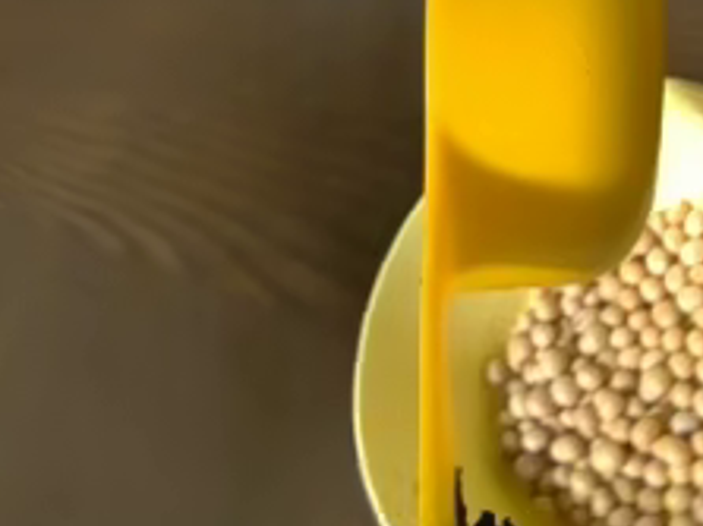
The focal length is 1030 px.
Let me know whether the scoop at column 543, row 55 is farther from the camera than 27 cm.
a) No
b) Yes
a
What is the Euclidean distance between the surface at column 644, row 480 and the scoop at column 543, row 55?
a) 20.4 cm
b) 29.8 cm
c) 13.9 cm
c
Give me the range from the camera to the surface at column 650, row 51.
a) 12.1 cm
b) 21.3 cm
a
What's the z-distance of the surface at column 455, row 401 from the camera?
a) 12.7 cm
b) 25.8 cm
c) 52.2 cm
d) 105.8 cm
b
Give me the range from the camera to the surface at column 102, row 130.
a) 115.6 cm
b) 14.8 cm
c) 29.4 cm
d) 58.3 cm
d
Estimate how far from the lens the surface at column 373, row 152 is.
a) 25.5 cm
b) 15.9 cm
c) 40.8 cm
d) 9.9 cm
c
